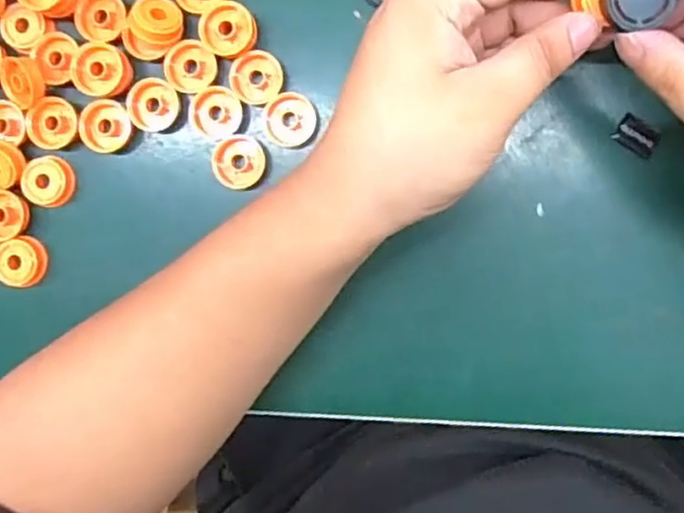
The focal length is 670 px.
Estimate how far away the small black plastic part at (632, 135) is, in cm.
31.7
